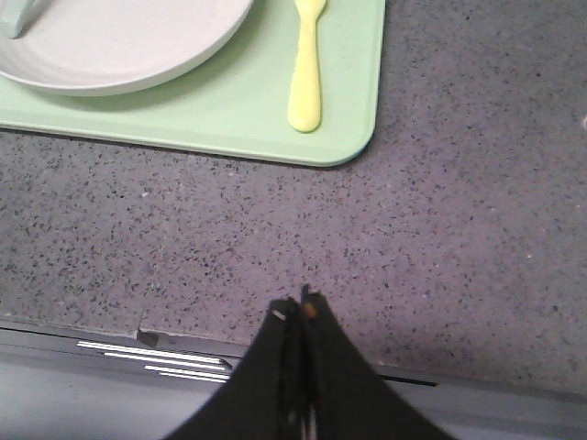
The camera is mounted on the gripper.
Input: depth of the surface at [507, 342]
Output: Roughly 24.6cm from the viewpoint.
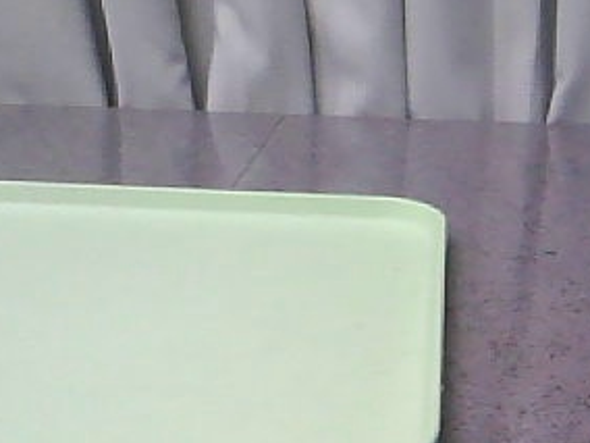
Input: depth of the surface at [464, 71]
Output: Roughly 72.8cm from the viewpoint.
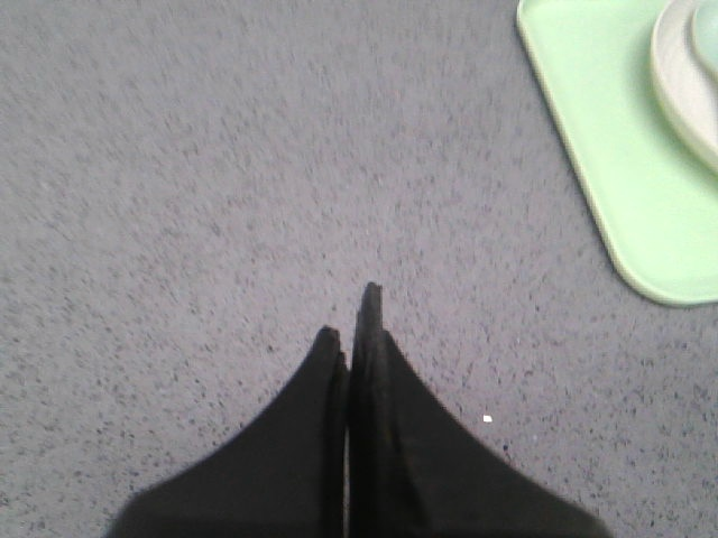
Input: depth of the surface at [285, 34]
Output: Roughly 41.5cm from the viewpoint.
